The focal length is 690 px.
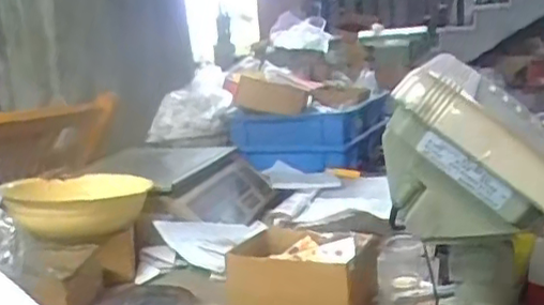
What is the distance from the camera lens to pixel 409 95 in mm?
546

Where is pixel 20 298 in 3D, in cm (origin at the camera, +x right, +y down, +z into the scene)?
(-19.3, 11.2, 52.8)

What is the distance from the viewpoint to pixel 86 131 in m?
1.232

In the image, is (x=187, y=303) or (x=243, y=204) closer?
(x=187, y=303)

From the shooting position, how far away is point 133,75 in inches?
56.70

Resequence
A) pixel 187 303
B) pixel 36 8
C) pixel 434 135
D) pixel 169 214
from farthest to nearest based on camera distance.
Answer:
pixel 36 8 > pixel 169 214 > pixel 187 303 > pixel 434 135

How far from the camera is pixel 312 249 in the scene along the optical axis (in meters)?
0.808

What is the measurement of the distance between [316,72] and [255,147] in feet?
2.165

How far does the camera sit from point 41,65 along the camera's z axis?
1.422m

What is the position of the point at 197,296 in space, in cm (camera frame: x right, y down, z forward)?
(-9.0, 17.5, 82.8)

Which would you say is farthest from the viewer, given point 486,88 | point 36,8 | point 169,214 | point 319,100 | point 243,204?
point 319,100

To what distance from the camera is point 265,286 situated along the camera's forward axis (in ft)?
2.373

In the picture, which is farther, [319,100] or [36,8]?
[319,100]

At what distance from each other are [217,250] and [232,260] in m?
0.212

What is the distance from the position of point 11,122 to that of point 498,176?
0.832 meters

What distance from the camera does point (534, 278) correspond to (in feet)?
6.552

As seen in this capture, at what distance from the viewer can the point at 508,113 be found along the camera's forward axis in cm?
66.6

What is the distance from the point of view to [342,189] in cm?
128.3

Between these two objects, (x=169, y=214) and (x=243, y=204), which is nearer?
(x=169, y=214)

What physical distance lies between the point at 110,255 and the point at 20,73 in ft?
2.241

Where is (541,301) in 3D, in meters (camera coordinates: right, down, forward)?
(0.830, 0.459, 2.103)

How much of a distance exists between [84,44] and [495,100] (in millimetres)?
962

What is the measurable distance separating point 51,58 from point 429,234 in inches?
41.89
